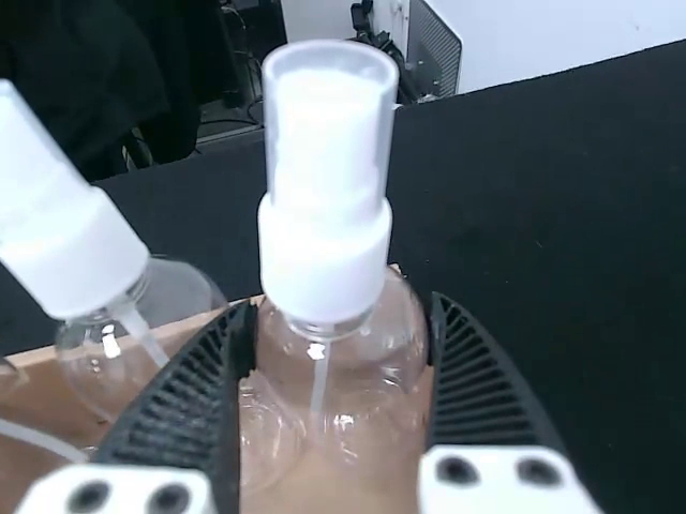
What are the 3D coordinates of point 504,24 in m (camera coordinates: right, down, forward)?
(0.274, -0.372, 0.798)

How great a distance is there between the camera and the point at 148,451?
8.5 centimetres

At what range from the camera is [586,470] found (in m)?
0.170

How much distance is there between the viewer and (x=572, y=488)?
0.074 m

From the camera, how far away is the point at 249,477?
17.6 cm

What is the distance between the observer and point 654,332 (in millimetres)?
198

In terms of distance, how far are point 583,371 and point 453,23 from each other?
909 millimetres

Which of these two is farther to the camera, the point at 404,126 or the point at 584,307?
the point at 404,126

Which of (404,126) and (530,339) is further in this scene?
(404,126)

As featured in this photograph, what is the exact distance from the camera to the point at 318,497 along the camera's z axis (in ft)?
0.567

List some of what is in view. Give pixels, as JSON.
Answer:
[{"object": "box", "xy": [43, 411]}]

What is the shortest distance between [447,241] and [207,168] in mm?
149

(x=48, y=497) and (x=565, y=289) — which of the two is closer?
(x=48, y=497)

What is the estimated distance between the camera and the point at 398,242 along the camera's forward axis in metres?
0.243

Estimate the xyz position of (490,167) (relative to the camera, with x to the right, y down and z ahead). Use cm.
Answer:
(8.4, -4.6, 26.7)

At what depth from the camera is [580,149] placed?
0.268 meters

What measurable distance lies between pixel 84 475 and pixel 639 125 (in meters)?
0.306

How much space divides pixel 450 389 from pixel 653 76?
0.297 metres
